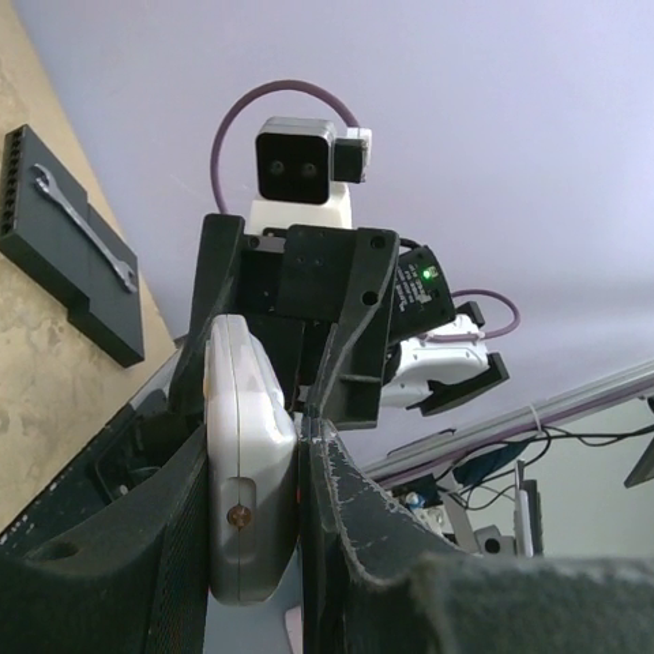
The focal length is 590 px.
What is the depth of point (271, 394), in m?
0.131
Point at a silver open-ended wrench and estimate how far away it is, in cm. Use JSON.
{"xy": [42, 177], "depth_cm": 55.4}
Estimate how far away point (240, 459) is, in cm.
11.6
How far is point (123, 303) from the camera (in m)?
0.631
